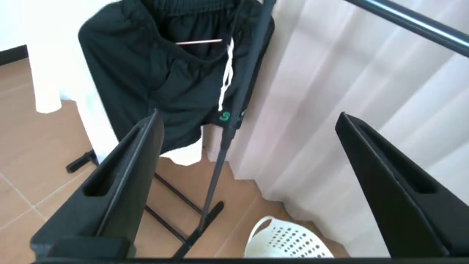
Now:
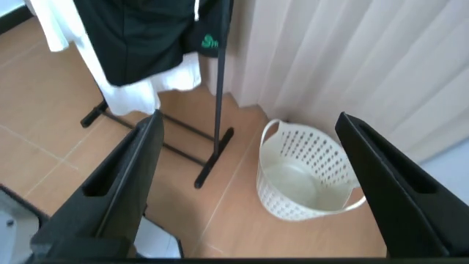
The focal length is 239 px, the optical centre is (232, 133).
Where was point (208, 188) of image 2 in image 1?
out of view
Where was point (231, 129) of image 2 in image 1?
[221, 203]
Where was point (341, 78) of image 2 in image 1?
[344, 181]
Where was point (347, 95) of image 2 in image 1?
[348, 198]
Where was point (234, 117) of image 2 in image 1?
[227, 190]
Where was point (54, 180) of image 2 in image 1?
[17, 229]
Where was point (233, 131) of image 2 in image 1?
[223, 206]
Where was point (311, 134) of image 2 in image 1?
[304, 234]
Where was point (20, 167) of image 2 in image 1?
out of view
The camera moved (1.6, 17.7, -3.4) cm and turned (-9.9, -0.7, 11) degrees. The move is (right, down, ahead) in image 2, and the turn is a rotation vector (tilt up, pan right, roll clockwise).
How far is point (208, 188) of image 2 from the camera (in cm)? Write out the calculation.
In image 1: out of view, so can't triangulate
Estimated depth: about 120.3 cm
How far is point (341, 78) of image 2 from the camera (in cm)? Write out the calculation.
In image 1: (344, 181)
Lens distortion: small
With the camera's turn undone = (344, 181) rotated by (9.9, 0.7, -11) degrees = (349, 117)
Shift in y = 117 - 78 = 39 px
Pixels from centre = 117 - 133 = -16 px
Depth = (focal length * move down - pixels from centre * move ahead) / shift = (239 * 17.7 - (-16) * (-3.4)) / 39 = (4230.3 - 54.4) / 39 = 4175.9 / 39 = 107.1 cm
